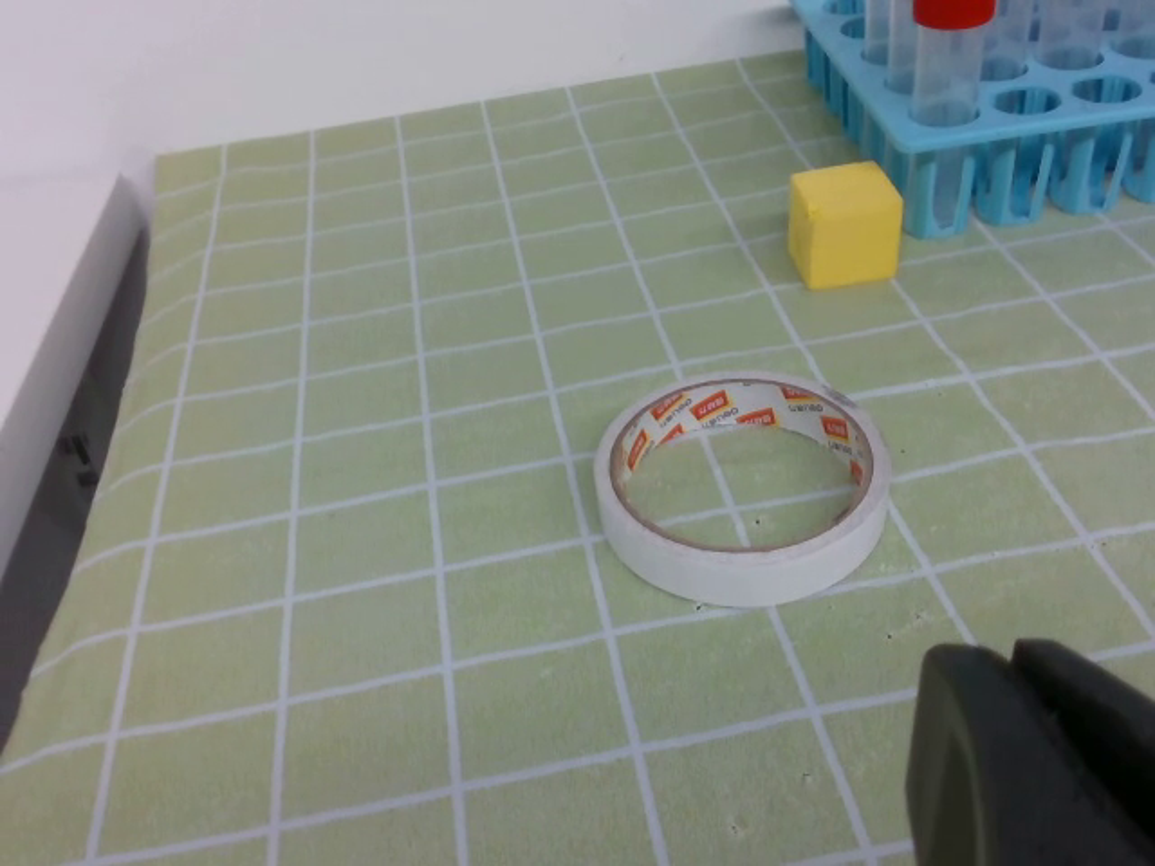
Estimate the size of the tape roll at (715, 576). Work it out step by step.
Actual span ≈ 9.2 cm
Edges: (596, 488), (888, 488)
Apparent span = 888 - 596 = 292 px
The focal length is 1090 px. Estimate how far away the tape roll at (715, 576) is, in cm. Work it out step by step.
Distance from the camera = focal length * actual span / apparent span = 1090 * 9.2 / 292 = 34.3 cm
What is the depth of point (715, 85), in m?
0.639
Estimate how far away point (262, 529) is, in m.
0.391
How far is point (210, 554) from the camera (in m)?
0.383
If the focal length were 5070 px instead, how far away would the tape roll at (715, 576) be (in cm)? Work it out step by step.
Distance from the camera = focal length * actual span / apparent span = 5070 * 9.2 / 292 = 159.7 cm
